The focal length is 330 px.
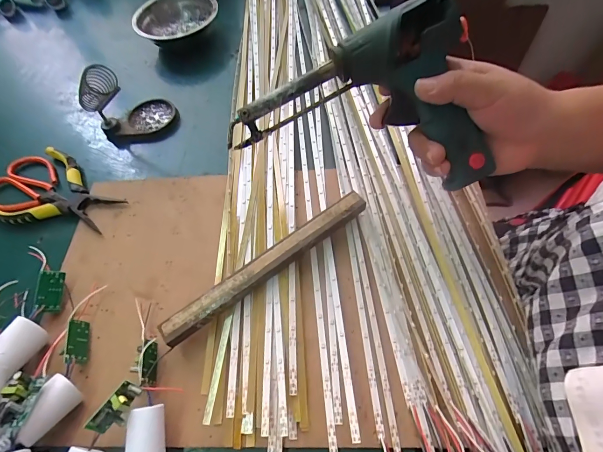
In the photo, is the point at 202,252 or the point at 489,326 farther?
the point at 202,252

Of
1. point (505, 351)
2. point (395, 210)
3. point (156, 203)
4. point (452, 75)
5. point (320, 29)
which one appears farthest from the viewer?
point (320, 29)

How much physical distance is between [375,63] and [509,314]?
0.23 m

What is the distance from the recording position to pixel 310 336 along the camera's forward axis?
0.935 feet

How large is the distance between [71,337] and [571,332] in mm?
369

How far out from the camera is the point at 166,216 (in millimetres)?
365

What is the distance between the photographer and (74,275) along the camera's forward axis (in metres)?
0.33

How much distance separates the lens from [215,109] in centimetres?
44.1

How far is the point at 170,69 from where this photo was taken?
498 mm

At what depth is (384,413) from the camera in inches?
9.93

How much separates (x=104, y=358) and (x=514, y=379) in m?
0.34

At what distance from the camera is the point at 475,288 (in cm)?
28.5

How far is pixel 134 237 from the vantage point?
1.153 feet

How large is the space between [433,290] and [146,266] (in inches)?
10.89

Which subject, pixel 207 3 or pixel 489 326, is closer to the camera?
pixel 489 326

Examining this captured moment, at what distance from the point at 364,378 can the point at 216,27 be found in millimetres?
518

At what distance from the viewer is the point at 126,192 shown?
0.38 m

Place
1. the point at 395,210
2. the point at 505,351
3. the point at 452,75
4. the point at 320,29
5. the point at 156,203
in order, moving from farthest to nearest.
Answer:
the point at 320,29
the point at 156,203
the point at 395,210
the point at 505,351
the point at 452,75

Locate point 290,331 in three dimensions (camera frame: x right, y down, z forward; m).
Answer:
(-0.010, 0.090, 0.283)

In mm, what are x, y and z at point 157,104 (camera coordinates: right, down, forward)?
(-193, -163, 445)

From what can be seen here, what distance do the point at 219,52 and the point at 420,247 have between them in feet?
1.32

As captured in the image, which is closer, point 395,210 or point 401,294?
point 401,294

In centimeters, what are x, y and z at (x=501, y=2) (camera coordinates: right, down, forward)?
(41.2, -46.1, 68.4)
